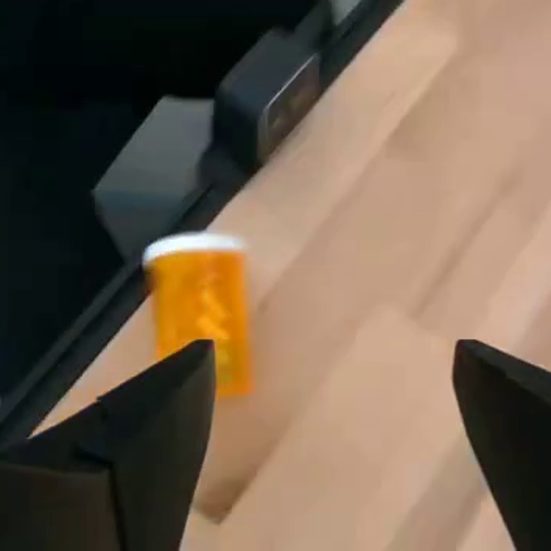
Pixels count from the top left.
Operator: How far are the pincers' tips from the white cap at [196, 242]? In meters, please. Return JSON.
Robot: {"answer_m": 0.124}
